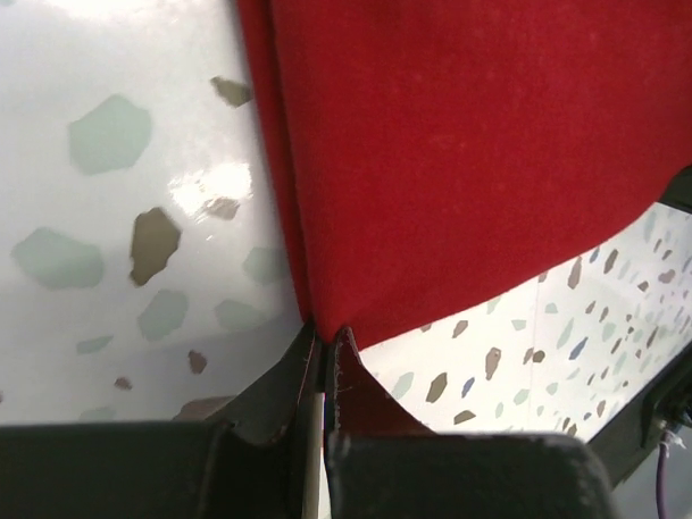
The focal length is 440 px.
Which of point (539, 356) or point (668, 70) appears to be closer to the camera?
point (668, 70)

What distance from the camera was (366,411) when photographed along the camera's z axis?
0.078m

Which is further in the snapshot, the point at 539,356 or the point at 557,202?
the point at 539,356

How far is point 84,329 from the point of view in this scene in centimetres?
11.0

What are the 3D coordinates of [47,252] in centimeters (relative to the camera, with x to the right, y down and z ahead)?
(-6.7, -0.2, 10.0)

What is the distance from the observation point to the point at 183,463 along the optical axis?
0.032m

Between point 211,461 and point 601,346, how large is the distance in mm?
332

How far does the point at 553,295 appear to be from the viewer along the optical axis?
23.9 cm

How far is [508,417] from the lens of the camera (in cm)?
25.8

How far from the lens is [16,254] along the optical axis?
97mm

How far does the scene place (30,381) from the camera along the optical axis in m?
0.107

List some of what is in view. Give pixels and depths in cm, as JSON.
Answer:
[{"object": "red cloth", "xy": [458, 143], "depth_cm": 15.3}]

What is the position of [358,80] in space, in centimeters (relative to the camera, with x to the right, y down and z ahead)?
(0.4, -5.0, 12.4)

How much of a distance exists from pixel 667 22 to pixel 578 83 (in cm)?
6.4

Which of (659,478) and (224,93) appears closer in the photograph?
(224,93)

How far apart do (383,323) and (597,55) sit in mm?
139

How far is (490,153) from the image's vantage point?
0.534 feet

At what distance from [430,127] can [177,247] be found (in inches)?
3.39
